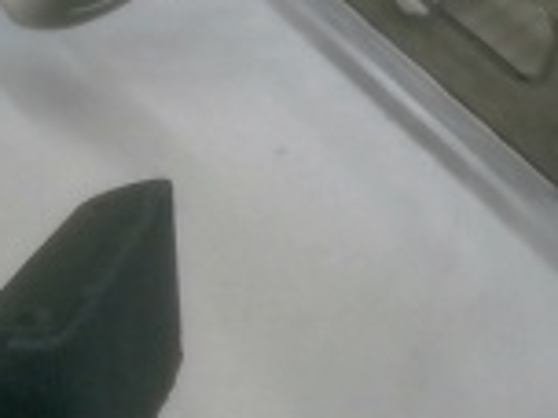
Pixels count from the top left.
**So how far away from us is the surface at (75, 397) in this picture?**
6.9 centimetres

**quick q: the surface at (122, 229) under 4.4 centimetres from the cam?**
no

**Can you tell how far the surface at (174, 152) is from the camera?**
26.2 centimetres

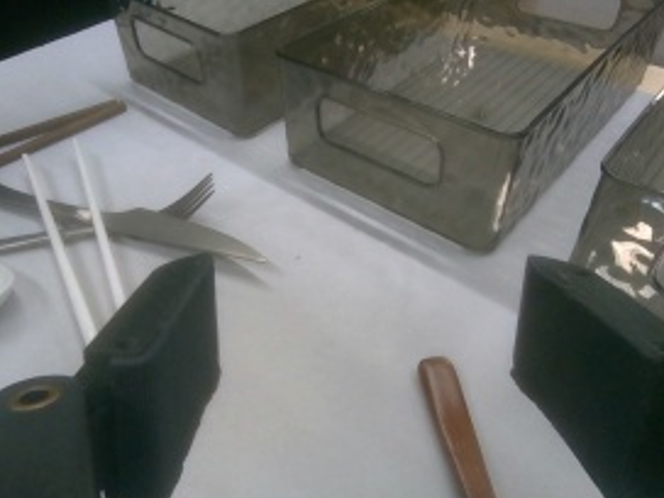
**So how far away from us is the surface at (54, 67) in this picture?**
47.5 centimetres

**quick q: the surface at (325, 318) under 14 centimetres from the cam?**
no

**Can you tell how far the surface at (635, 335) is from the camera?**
7.3 centimetres

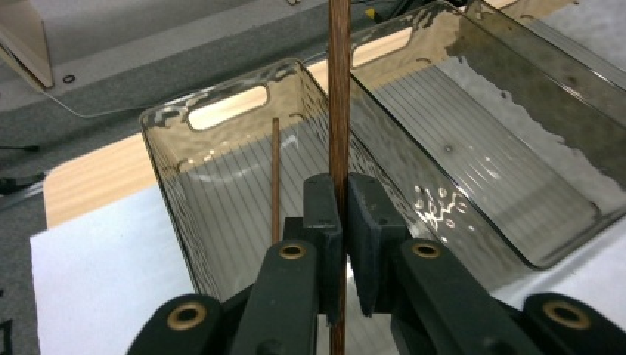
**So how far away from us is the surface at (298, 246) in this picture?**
6.9 centimetres

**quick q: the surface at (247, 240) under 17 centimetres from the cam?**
no

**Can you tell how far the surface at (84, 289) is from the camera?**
27.3 centimetres

